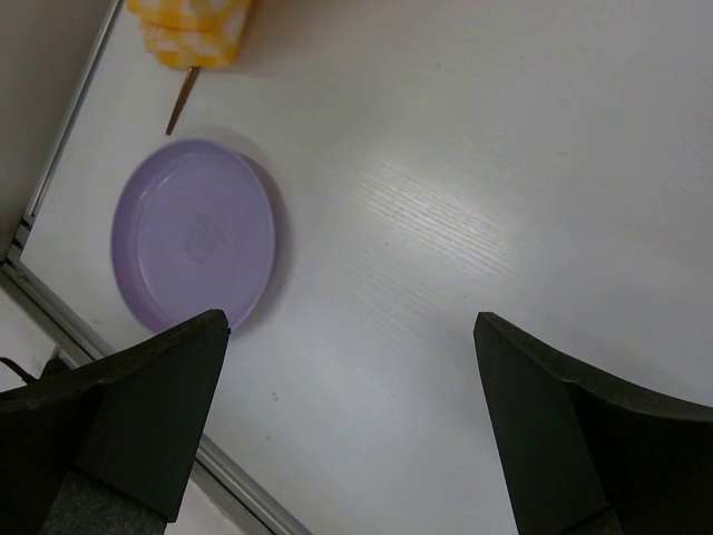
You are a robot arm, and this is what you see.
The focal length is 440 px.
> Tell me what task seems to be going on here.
Possibly tabletop pick-and-place
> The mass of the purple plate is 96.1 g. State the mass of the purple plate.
The purple plate has a mass of 96.1 g.
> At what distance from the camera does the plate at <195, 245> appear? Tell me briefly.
Somewhere near 45 cm.
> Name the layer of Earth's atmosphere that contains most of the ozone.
The stratosphere
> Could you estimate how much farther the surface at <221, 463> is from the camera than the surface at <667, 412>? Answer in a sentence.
It's 37 cm deeper.
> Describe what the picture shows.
Two dark gripper fingers hover over a white tabletop holding a shallow purple plate, with a yellow and white checkered item and a thin brown pointed piece near the top.
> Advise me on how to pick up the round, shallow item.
Grip it gently by its raised rim and keep it level as you lift.
